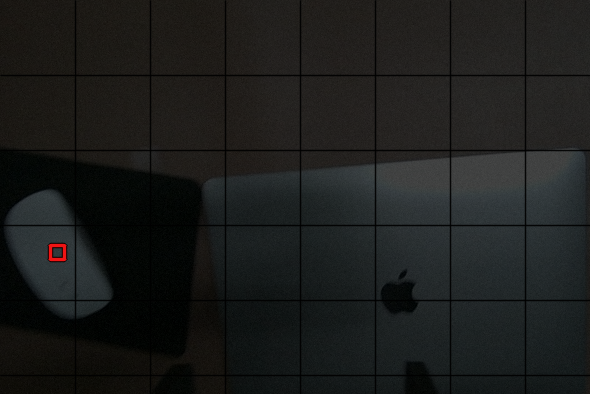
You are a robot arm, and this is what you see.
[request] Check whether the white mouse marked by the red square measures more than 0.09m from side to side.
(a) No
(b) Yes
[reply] a
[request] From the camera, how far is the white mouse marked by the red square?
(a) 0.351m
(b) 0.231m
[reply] a
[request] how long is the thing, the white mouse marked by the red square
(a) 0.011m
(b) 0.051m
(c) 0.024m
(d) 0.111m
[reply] d
